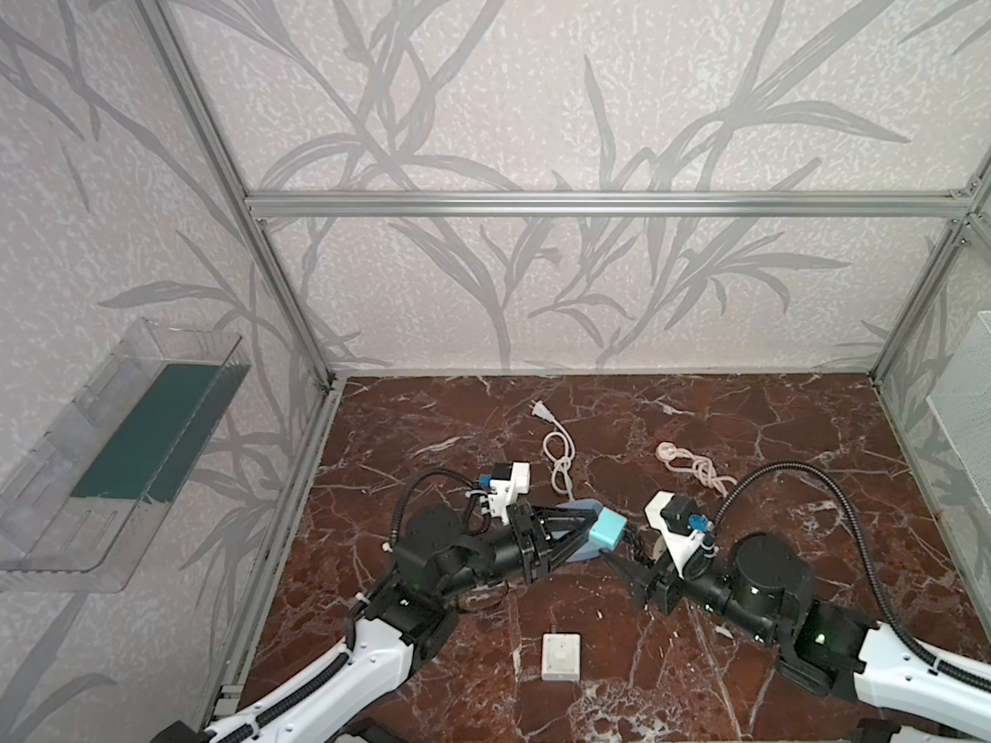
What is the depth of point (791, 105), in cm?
87.5
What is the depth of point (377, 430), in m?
1.146
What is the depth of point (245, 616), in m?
0.952
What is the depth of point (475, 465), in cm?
109.4
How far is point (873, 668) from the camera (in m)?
0.527
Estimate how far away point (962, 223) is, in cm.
98.3
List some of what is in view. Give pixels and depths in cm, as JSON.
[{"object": "white charger adapter", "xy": [561, 661], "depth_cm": 83.5}]
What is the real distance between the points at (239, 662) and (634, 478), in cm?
69.7
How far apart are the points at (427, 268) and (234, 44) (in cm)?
41.3
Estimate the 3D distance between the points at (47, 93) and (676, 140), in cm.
78.6
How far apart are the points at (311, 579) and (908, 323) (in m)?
1.192
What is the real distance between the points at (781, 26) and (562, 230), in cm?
43.4
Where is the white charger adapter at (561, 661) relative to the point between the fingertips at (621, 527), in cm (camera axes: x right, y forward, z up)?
-7.7, 12.1, -21.3
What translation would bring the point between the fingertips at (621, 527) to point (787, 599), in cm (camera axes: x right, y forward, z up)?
14.3, -16.7, -3.8
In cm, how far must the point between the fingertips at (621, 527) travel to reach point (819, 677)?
26.4
